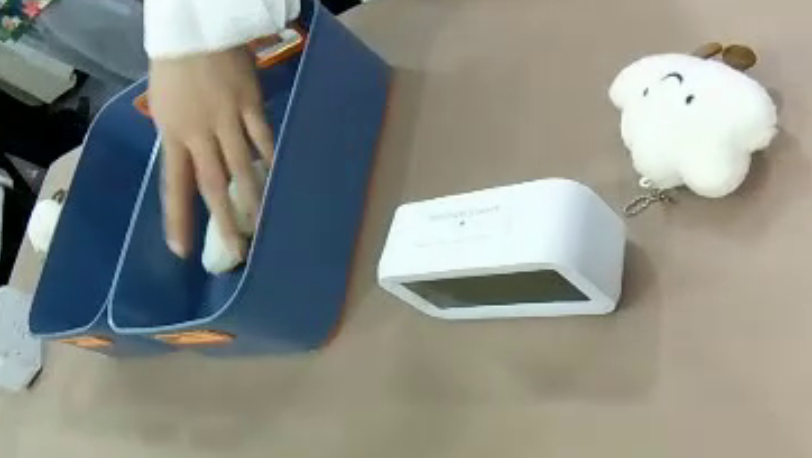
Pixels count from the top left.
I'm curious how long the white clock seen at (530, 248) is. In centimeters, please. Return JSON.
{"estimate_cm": 13.9}

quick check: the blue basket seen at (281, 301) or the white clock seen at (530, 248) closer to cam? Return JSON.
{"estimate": "white clock"}

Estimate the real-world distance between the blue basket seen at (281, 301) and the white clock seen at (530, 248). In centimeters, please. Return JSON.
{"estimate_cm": 20.9}

